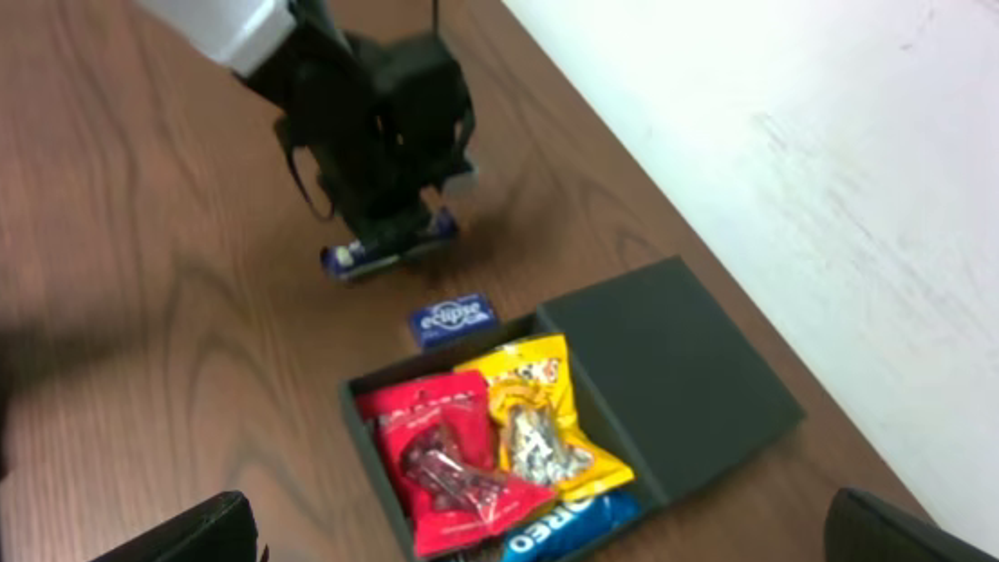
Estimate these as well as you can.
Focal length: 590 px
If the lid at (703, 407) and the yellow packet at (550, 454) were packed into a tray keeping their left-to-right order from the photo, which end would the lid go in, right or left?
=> right
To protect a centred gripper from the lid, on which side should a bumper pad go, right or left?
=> right
